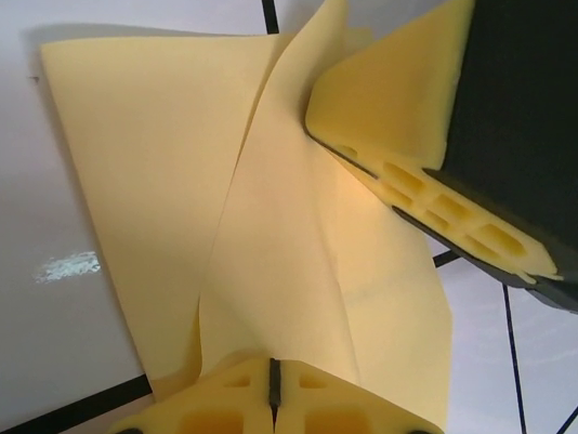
> Find the distance between the paper near x=281, y=234 and the spot at pixel x=542, y=56. (Unit: cm) Number only.
6.1
> Which is farther out, the spot at pixel x=329, y=56 or the spot at pixel x=423, y=264?
spot at pixel x=423, y=264
> Tell which is farther away: the spot at pixel x=432, y=116 or the spot at pixel x=527, y=385.
spot at pixel x=527, y=385
> please estimate depth for the paper near x=281, y=234
(Unit: cm) Number only.
10.3
> Is the spot at pixel x=185, y=350 out past 4.2 cm from the camera?
yes
> Report the point-to-point distance between the spot at pixel x=185, y=350 and the spot at pixel x=423, y=264. (Unit: cm) Number only.
8.5
> What distance is the spot at pixel x=542, y=56 from the camera at, in cm? Number only.
7.5
> Quick sanity check: the spot at pixel x=394, y=108 more than 16 cm out from the camera?
no
